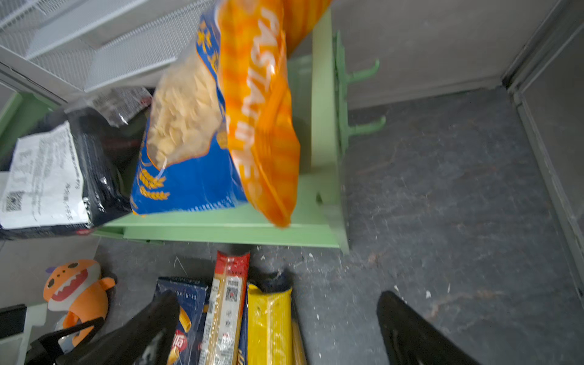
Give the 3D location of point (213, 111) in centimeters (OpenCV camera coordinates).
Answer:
(-5.7, -5.8, 17.7)

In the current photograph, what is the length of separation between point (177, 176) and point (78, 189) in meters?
0.144

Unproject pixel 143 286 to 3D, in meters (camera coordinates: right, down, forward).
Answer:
(-0.370, 0.266, 0.557)

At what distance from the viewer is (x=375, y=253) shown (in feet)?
1.300

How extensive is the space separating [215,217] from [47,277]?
0.781 m

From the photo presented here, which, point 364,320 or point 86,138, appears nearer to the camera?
point 86,138

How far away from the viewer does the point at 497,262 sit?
333 mm

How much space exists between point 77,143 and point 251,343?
38.6cm

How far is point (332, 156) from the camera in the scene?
0.108 metres

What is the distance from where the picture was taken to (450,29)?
373 mm

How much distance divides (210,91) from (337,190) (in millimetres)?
134

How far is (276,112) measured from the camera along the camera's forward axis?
10.6cm

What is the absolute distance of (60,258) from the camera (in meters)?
0.640

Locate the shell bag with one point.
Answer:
(221, 126)

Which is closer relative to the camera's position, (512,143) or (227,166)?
(227,166)

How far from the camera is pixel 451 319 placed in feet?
1.079

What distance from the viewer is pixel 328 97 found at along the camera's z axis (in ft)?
0.396
